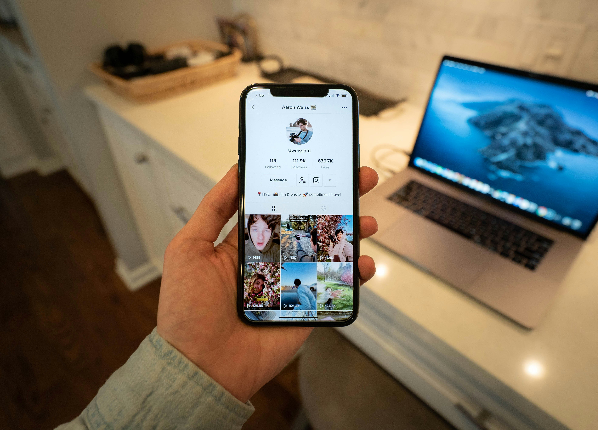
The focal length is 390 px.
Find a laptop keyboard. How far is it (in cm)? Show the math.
Pixel: (474, 225)
Edge pixels: (396, 190), (545, 255)
Size in the image = sqrt((545 - 396)^2 + (255 - 190)^2) = 163 px
Physical size ≈ 24.3 cm
Depth = focal length * physical size / size in the image = 390 * 24.3 / 163 = 58.1 cm
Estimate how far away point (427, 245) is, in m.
0.550
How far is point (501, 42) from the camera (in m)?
0.722
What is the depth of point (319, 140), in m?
0.456
